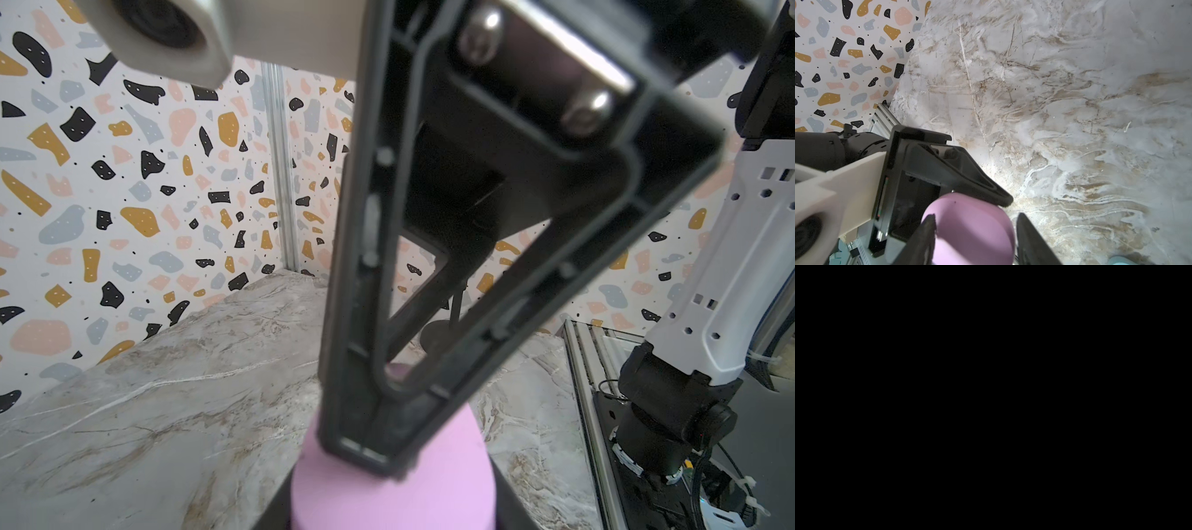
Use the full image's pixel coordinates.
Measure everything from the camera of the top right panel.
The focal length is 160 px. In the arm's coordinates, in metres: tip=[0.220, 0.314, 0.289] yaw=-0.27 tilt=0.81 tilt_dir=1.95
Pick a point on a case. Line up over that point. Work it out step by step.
Case: pixel (973, 237)
Spot straight below the gripper: (974, 223)
Error right in the picture ≈ 0.000 m
Error up in the picture ≈ -0.007 m
Picture right, in the arm's axes = (cos(yaw), sin(yaw)) = (cos(-0.27), sin(-0.27)) = (0.964, -0.267)
Picture up, in the arm's axes = (-sin(yaw), cos(yaw)) = (0.267, 0.964)
Move = error right × picture right + error up × picture up = 0.000 × (0.964, -0.267) + (-0.007) × (0.267, 0.964) = (-0.002, -0.007) m
New position = tip + move = (0.220, 0.314) + (-0.002, -0.007) = (0.218, 0.307) m
Length of the move = √((-0.002)² + (-0.007)²) = 0.007 m
Lined up before moving (within 0.02 m)? 0.007 < 0.02, so yes
